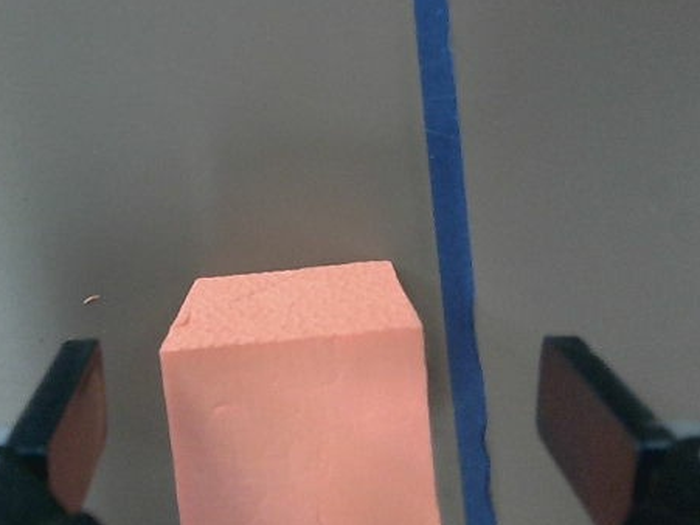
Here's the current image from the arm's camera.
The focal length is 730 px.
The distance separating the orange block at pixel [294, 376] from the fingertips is 0.7 centimetres.
